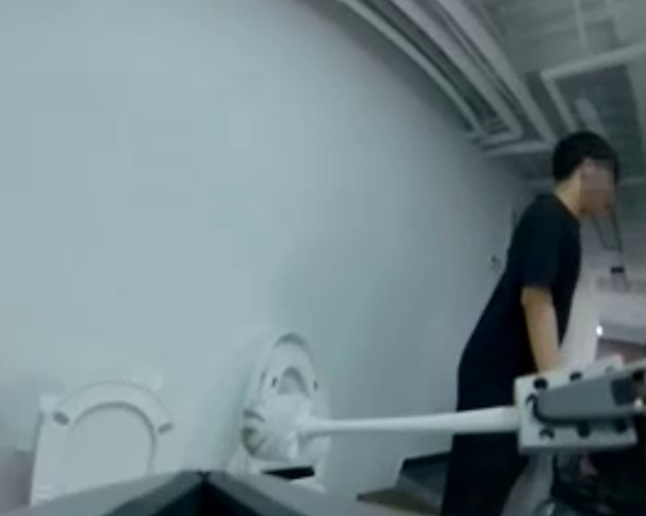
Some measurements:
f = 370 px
How far off is the spot at 207,391 from whoever took this picture? Reply in plain English.
Depth: 1.25 metres.
I'd like the distance from the camera to the spot at 160,151. Reply in plain English.
1.16 metres.
Determine whether the spot at 381,97 is located at a distance greater than 0.9 metres from the camera. (yes/no)
Yes
If I'm looking through this camera, how far away is the spot at 487,175? Reply in plain English.
Estimated at 3.00 metres.
Compute the depth of the spot at 440,305 in camera coordinates. Reply in plain English.
Roughly 2.41 metres from the viewpoint.
depth of the spot at 57,202
Reply in plain English.
The depth is 0.91 metres.
